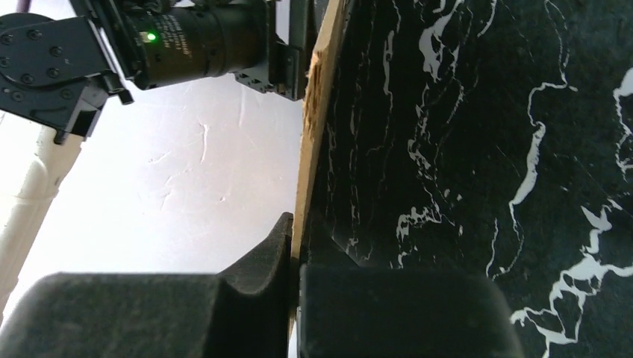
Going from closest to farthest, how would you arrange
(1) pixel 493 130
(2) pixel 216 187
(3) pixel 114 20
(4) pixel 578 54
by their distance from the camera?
1. (4) pixel 578 54
2. (1) pixel 493 130
3. (3) pixel 114 20
4. (2) pixel 216 187

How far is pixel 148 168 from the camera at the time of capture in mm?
465

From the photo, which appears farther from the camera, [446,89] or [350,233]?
[350,233]

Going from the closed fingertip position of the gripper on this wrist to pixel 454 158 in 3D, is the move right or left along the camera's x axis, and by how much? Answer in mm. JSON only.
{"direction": "right", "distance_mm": 104}

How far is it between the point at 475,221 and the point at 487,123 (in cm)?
6.5

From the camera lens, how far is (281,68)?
0.305 m

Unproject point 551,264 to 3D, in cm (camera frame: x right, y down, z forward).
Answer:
(12.6, 4.4, 17.3)

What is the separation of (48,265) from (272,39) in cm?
45.1

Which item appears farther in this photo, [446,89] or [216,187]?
[216,187]

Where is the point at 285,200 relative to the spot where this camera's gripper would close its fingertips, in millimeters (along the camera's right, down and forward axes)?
(-47, 13, 411)

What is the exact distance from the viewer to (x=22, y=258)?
22.2 cm

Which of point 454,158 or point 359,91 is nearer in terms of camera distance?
point 454,158

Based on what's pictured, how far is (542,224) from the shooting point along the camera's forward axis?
0.174 metres

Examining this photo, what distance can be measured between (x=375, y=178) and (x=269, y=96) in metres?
0.254

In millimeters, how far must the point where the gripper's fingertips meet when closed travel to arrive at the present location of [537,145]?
133

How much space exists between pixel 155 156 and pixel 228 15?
0.906 feet

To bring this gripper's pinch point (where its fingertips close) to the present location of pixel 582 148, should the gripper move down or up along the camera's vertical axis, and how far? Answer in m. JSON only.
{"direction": "up", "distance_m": 0.034}

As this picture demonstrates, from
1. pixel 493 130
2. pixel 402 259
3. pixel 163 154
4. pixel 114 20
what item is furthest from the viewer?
pixel 163 154

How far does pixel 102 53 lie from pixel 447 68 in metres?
0.229

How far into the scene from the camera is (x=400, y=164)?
28.2cm

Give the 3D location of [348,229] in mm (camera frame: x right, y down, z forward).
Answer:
(38, 57, 392)

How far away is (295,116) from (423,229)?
31.6cm

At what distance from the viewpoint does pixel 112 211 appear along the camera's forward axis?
46.5 cm

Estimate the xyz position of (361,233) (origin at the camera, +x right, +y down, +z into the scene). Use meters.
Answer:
(0.050, 0.057, 0.361)

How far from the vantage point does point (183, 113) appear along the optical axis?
0.460m

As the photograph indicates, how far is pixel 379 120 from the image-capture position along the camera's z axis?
11.92 inches

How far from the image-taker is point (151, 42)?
0.743ft
